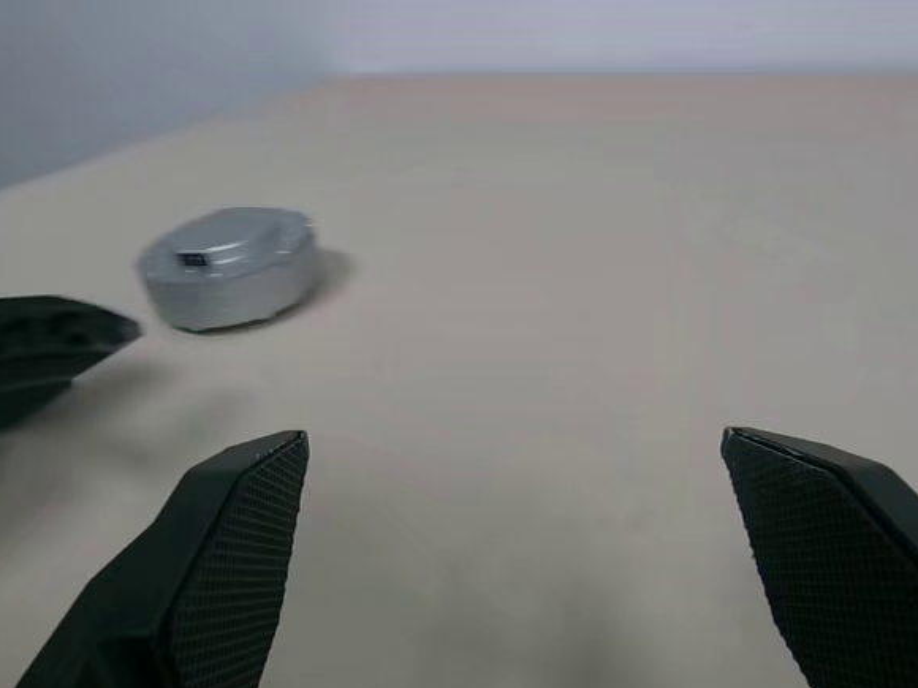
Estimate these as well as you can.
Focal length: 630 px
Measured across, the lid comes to 86 mm.
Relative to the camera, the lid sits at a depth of 301 mm.
